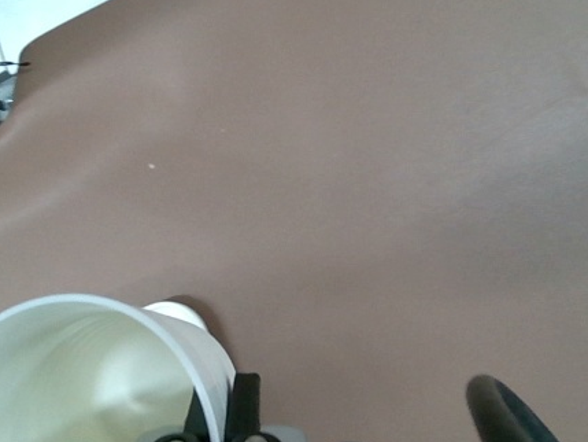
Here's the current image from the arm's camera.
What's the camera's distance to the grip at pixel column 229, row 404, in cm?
14.8

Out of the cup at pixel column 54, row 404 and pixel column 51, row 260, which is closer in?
cup at pixel column 54, row 404

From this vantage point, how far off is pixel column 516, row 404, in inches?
6.0

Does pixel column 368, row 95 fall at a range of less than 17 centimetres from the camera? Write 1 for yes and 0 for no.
0

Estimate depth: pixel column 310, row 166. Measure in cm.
39.5

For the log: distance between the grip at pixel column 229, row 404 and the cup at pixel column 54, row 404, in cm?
7.2

